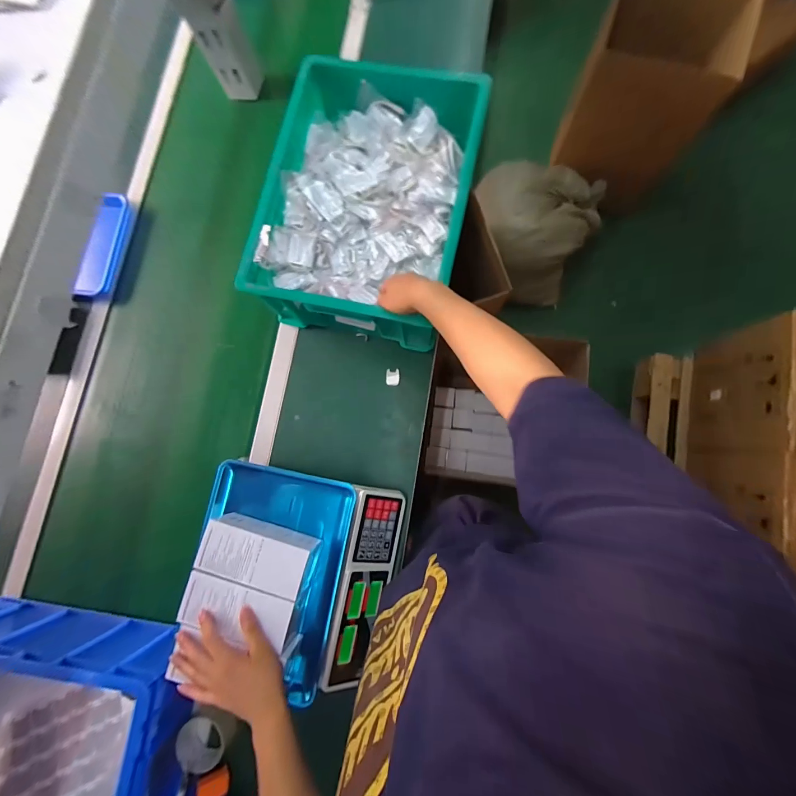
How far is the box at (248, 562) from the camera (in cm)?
53.3
